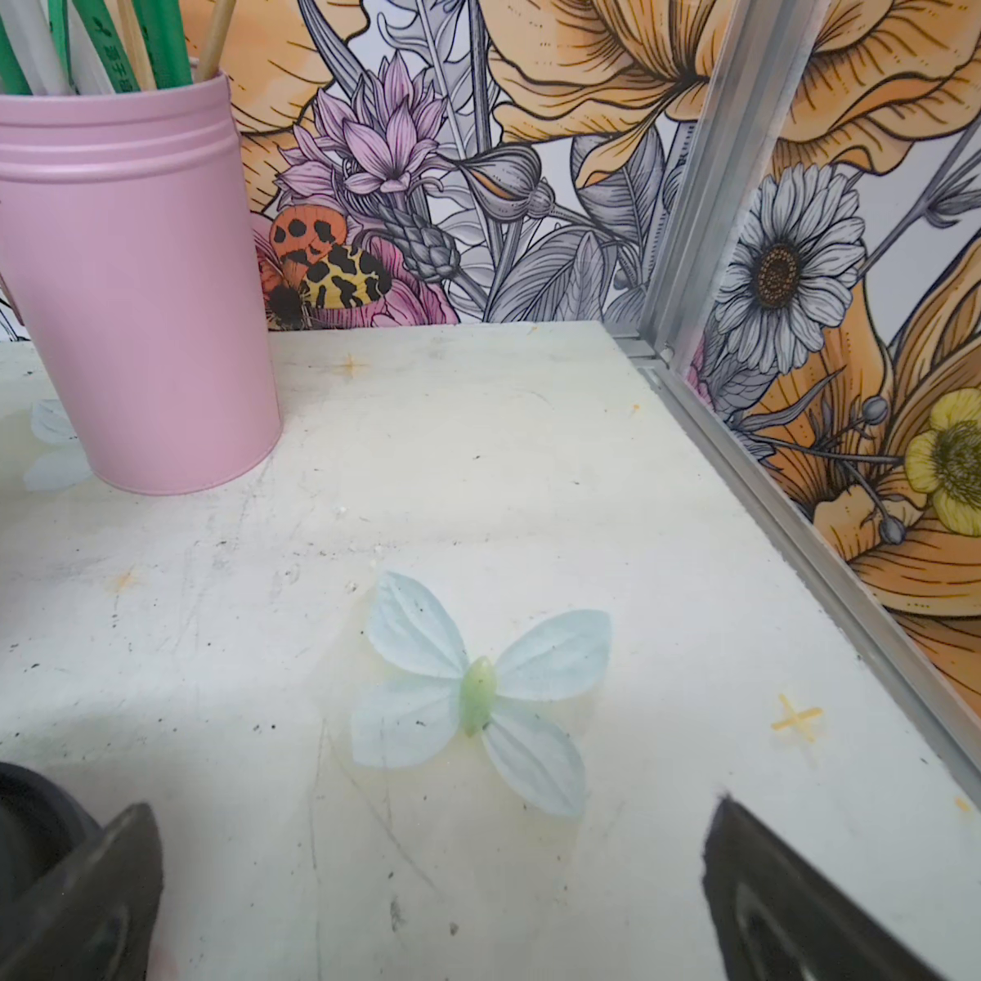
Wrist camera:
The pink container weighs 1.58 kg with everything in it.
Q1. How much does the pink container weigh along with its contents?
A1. It weighs 1.58 kg with its contents.

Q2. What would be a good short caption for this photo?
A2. Pink container on a worn tabletop by a floral wall

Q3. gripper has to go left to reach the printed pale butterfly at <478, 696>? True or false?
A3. false

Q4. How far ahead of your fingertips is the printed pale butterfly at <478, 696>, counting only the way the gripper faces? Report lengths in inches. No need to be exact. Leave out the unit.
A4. 4

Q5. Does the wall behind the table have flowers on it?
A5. Yes, the wall is covered with large illustrated flowers.

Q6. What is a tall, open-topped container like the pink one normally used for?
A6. It is normally used for holding long, thin items upright.

